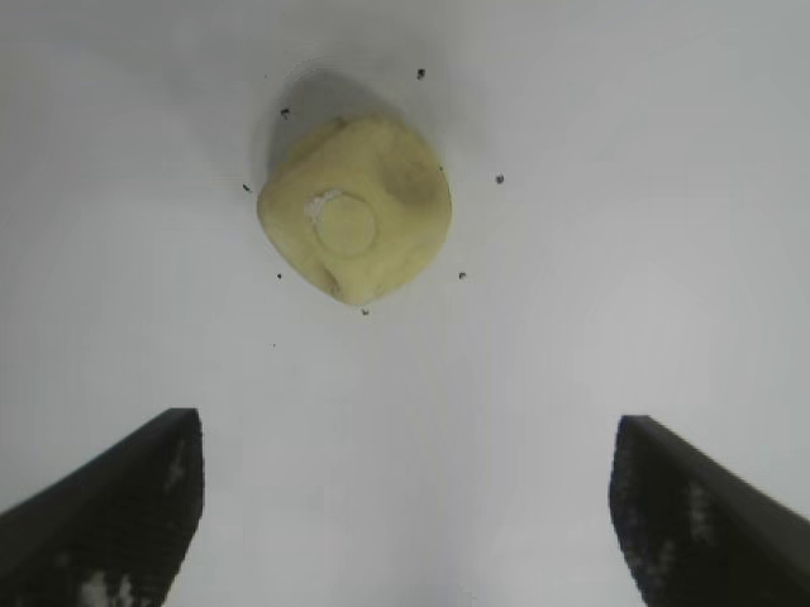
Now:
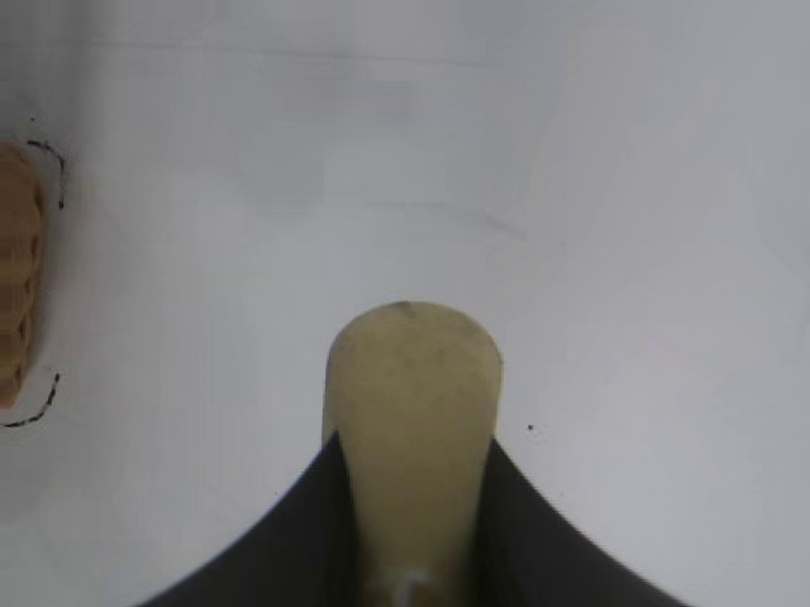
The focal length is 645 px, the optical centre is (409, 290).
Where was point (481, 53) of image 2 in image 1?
out of view
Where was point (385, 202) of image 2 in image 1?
out of view
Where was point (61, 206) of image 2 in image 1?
out of view
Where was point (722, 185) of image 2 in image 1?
out of view
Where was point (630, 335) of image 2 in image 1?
[649, 33]
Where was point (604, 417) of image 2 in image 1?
[611, 168]
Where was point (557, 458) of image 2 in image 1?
[545, 235]
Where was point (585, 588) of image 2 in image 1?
on the gripper
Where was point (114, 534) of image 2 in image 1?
out of view
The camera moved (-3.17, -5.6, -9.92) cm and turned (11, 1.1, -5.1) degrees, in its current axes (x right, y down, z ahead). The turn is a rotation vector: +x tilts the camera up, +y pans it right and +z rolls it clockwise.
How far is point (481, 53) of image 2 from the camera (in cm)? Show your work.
Match in image 1: out of view, so can't triangulate
Depth by eye: about 31.2 cm
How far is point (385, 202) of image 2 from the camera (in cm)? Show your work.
Match in image 1: out of view, so can't triangulate
Depth by eye: about 32.0 cm
